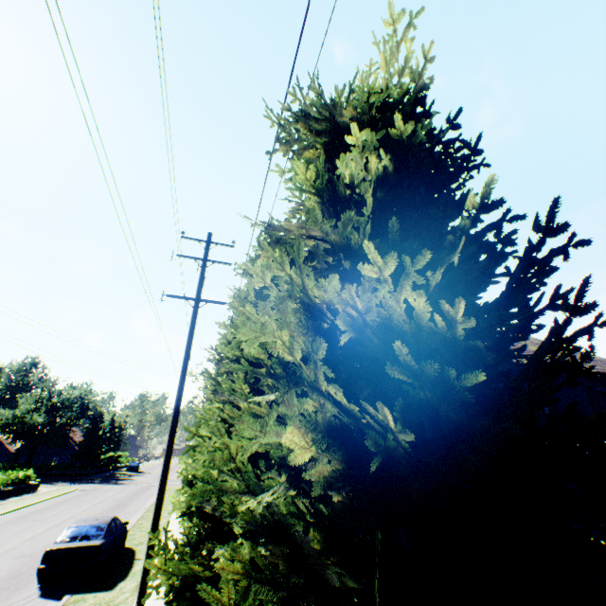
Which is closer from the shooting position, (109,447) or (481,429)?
(481,429)

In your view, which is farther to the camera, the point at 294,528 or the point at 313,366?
the point at 294,528

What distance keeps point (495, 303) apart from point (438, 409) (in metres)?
0.95

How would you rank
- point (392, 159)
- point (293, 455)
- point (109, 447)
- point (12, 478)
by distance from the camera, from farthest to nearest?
point (109, 447) → point (12, 478) → point (392, 159) → point (293, 455)

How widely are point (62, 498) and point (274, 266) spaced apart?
37153 mm

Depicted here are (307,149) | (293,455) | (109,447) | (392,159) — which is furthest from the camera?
(109,447)

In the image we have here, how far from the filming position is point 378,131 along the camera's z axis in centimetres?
332

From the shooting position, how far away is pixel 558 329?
2.11 m

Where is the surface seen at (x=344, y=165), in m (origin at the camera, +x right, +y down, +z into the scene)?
(0.40, -1.32, 2.91)

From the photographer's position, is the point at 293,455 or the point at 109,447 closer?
the point at 293,455

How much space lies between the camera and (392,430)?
58.2 inches

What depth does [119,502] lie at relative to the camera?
25625mm

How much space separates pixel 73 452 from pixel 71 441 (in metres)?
1.83

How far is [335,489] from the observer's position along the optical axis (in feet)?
8.00

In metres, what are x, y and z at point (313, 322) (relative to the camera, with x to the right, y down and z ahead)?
(0.08, 0.14, 2.18)

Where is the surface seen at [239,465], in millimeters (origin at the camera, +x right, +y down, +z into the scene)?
(-509, 1293, 2412)

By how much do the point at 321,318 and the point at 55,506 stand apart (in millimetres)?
32809

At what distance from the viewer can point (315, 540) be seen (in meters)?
2.11

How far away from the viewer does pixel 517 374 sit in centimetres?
236

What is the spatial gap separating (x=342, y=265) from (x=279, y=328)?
0.79 meters

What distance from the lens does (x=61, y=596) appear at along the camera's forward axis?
947cm

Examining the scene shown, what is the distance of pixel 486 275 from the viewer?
8.48 ft

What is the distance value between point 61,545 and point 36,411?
51379 millimetres
